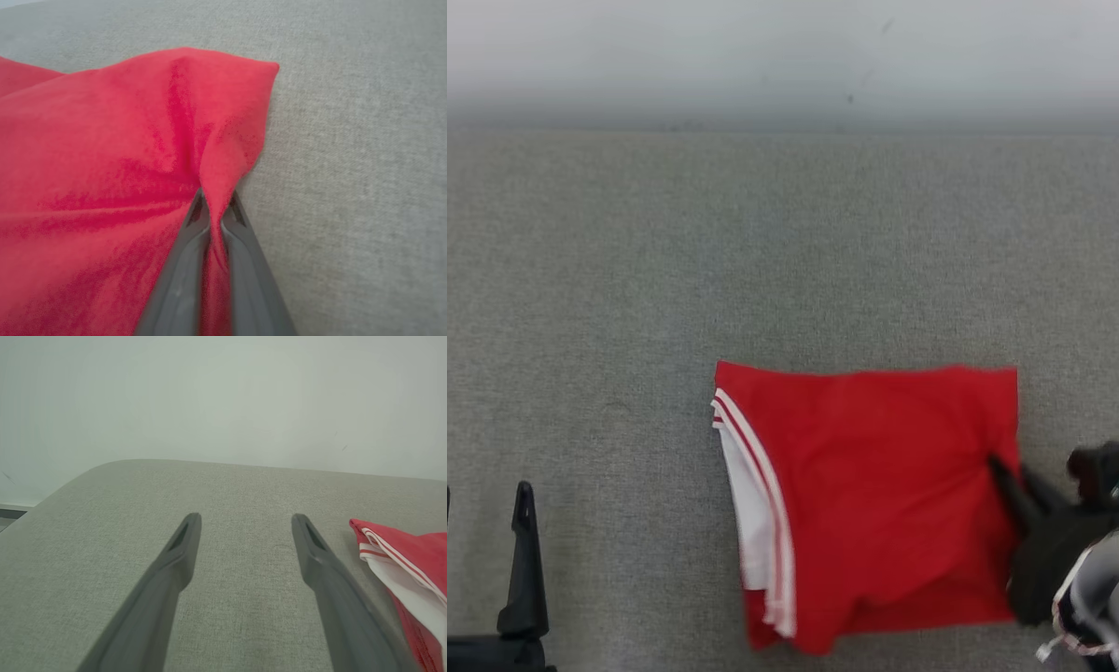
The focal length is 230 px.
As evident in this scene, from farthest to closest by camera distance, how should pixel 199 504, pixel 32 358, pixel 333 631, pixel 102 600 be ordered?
pixel 32 358
pixel 199 504
pixel 102 600
pixel 333 631

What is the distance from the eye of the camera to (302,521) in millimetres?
100

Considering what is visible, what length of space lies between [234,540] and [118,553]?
0.419 ft

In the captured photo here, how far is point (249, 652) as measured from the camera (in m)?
0.165

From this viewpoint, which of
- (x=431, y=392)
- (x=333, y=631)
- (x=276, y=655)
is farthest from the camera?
(x=431, y=392)

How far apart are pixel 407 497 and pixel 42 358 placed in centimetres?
85.6

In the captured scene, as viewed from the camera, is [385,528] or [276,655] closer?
[276,655]

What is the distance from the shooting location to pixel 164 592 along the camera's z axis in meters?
0.071

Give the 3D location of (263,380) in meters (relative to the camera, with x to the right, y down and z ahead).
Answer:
(0.096, -0.294, 0.539)

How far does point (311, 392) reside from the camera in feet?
1.759

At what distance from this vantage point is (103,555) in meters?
0.248

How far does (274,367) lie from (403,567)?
505mm

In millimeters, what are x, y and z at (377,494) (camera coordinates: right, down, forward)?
(248, -17, 343)

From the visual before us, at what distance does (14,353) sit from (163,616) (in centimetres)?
82.5

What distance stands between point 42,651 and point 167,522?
16.6 centimetres

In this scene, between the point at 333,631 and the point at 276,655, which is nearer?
the point at 333,631

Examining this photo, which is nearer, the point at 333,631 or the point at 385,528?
the point at 333,631

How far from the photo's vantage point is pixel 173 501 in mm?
329

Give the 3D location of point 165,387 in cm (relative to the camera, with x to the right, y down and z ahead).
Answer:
(-14.2, -28.8, 57.4)

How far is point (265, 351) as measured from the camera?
0.510m

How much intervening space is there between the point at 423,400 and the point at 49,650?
795 millimetres

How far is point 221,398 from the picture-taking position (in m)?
0.570

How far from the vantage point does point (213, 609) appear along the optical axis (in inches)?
7.59
